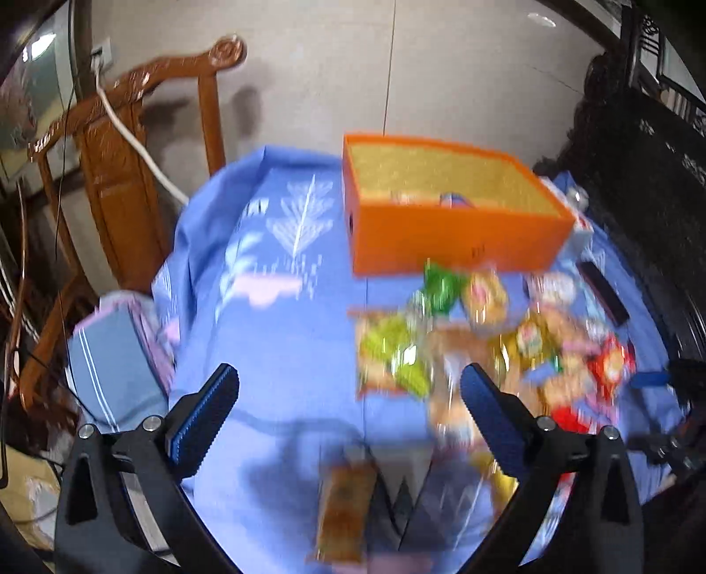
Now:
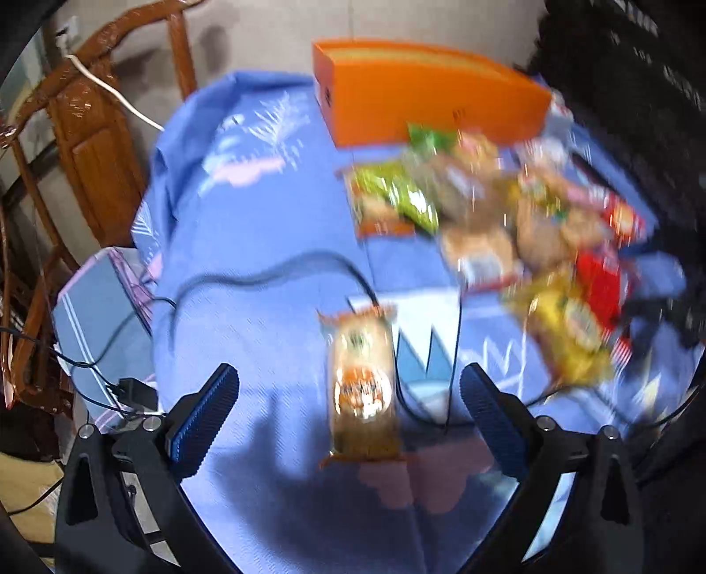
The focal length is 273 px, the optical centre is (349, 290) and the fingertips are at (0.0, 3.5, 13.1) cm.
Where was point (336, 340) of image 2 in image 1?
[329, 484]
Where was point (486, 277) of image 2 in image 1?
[458, 439]
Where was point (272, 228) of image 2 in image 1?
[285, 369]
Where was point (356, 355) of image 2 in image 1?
[342, 502]
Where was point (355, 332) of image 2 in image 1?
[344, 485]
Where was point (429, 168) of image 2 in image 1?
[429, 353]
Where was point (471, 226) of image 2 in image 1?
[456, 398]
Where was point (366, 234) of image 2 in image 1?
[365, 390]
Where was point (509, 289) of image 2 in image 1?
[476, 451]
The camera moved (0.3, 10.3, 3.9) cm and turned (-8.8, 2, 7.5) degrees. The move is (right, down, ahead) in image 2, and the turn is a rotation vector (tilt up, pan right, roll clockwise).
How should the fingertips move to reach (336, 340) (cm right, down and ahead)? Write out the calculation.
Match in image 1: (329, 484)
Lens distortion: too large to triangulate
Estimated depth ≈ 16.4 cm
Right of the camera = (x - centre x) × depth / focal length = (336 - 349) × 16.4 / 273 = -0.8 cm
Down from the camera = (y - centre y) × depth / focal length = (340 - 290) × 16.4 / 273 = 3.0 cm
From the fingertips = (right, down, depth) - fingertips = (-0.8, 3.0, 16.4) - (0.0, 3.5, 13.1) = (-0.8, -0.5, 3.3) cm
If I closed now, would that point be between the fingertips? no
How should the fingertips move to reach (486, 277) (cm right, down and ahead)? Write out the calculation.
Match in image 1: (458, 439)
Lens distortion: too large to triangulate
Estimated depth ≈ 19.0 cm
Right of the camera ≈ 10.5 cm
Down from the camera ≈ -1.1 cm
From the fingertips = (right, down, depth) - fingertips = (10.5, -1.1, 19.0) - (0.0, 3.5, 13.1) = (10.5, -4.6, 5.9) cm
If I closed now, would that point be between the fingertips? no
